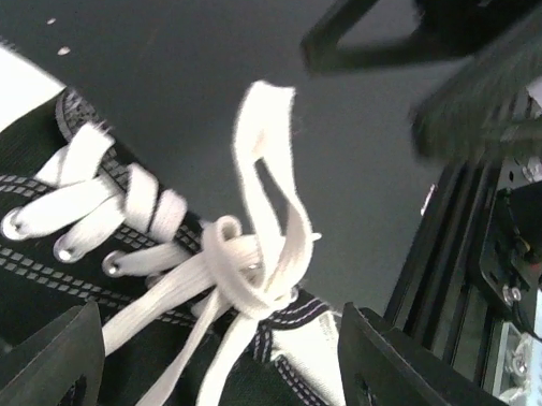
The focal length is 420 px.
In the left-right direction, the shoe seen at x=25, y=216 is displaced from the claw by 2.3 in to the left.
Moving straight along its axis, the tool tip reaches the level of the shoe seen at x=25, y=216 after 1.4 in.
